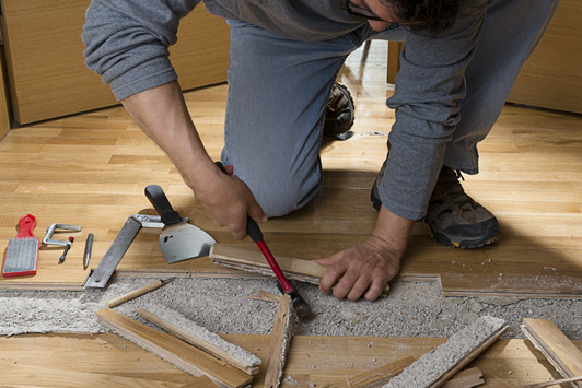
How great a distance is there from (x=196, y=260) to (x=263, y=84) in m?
0.52

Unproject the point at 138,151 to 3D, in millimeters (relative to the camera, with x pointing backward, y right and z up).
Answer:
(-2517, -497, 139)

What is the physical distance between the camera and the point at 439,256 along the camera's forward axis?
1.93m

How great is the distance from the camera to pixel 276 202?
6.80 feet

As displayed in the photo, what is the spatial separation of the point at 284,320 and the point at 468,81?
84 centimetres

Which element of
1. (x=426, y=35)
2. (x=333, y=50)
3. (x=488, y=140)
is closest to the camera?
(x=426, y=35)

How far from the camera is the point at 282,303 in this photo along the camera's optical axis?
171 cm

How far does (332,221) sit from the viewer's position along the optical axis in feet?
6.92

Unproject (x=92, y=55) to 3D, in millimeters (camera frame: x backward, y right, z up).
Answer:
(-1441, -368, 258)

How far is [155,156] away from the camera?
248 centimetres

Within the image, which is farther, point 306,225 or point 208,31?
point 208,31

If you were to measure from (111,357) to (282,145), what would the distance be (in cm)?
78

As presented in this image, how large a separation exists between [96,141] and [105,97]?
0.32m

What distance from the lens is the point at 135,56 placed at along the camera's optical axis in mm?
1415

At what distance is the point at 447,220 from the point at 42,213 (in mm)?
1104

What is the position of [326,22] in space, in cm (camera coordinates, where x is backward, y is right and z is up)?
(-178, 8, 40)

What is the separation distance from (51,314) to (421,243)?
932 mm

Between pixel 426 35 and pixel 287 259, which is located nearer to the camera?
pixel 426 35

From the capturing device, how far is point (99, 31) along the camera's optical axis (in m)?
1.42

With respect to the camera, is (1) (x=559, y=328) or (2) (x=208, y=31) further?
(2) (x=208, y=31)

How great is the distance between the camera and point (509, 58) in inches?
78.3

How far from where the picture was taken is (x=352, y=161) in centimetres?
247

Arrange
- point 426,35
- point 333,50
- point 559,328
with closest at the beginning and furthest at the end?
point 426,35 → point 559,328 → point 333,50
